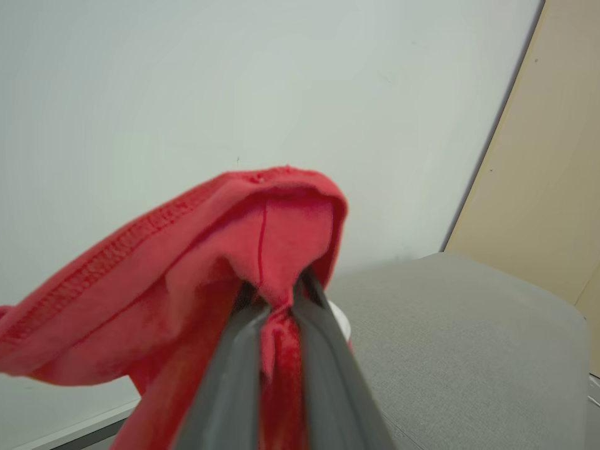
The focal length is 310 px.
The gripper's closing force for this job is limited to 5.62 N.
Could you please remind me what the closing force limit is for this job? 5.62 N
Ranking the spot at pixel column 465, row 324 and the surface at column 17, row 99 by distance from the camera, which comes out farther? the spot at pixel column 465, row 324
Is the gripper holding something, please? Yes, it is.
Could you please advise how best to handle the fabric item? Grip it firmly and lift it slowly.
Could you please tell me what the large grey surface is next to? The grey surface is next to a pale, plain wall.
